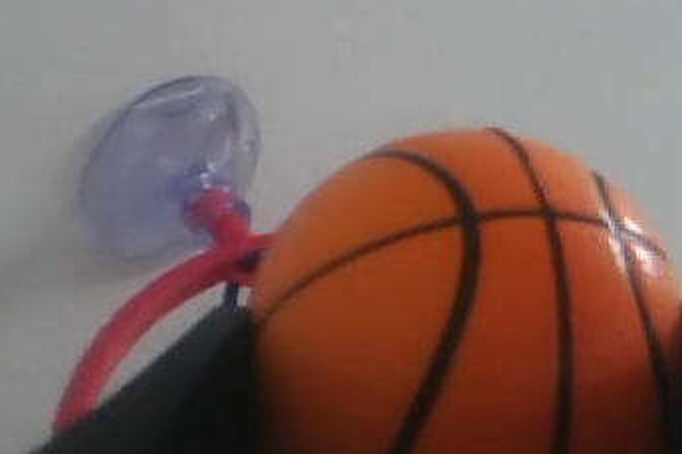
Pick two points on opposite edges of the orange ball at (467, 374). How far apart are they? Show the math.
Actual span ≈ 4.7 cm
Edges: (258, 374), (675, 374)
Span in pixels = 675 - 258 = 417 px
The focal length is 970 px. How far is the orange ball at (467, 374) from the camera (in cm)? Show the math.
Distance from the camera = focal length · actual span / span in pixels = 970 · 4.7 / 417 = 10.9 cm
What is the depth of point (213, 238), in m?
0.190
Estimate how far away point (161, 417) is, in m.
0.086
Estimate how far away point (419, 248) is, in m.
0.106
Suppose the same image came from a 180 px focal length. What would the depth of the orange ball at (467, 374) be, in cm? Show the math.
Distance from the camera = focal length · actual span / span in pixels = 180 · 4.7 / 417 = 2.0 cm
